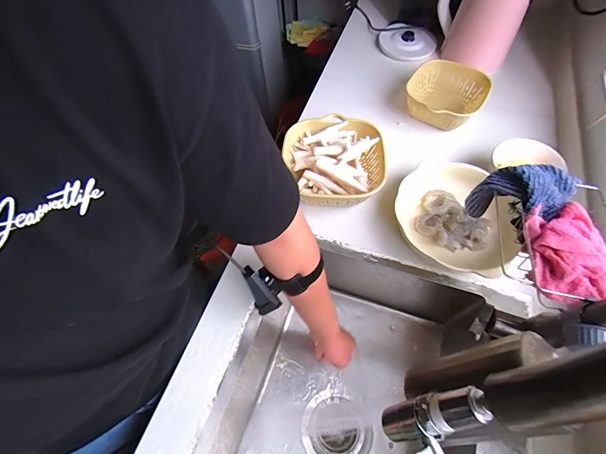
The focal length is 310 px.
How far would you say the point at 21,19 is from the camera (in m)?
0.135

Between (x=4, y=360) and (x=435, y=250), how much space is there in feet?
1.925

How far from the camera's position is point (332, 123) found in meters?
0.646

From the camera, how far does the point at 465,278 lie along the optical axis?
1.836 ft

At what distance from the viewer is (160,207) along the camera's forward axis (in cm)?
23.6

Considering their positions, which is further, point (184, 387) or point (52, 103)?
point (184, 387)

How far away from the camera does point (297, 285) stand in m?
0.450

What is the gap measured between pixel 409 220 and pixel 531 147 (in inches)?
11.00

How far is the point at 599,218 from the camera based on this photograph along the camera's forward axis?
0.420 m

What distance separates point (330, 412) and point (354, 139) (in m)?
0.556

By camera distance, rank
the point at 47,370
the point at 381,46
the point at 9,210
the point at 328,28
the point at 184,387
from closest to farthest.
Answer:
the point at 9,210, the point at 47,370, the point at 184,387, the point at 381,46, the point at 328,28

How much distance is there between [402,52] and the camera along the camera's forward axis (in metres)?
0.864

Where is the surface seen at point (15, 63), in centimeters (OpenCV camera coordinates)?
(-12.6, -7.2, 13.8)

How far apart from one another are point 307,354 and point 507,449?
1.215 ft

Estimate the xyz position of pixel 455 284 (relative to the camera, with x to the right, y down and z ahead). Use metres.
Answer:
(0.269, 0.101, 0.554)

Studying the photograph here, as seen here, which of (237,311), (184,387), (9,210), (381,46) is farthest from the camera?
(381,46)

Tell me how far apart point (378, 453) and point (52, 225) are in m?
0.648

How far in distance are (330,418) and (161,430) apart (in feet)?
1.039

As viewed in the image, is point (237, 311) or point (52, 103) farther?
point (237, 311)

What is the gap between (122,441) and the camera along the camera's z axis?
1.733 ft

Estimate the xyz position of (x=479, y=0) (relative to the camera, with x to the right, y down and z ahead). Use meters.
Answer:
(0.426, -0.548, 0.756)

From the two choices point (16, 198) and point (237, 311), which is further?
point (237, 311)

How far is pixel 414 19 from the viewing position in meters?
0.880
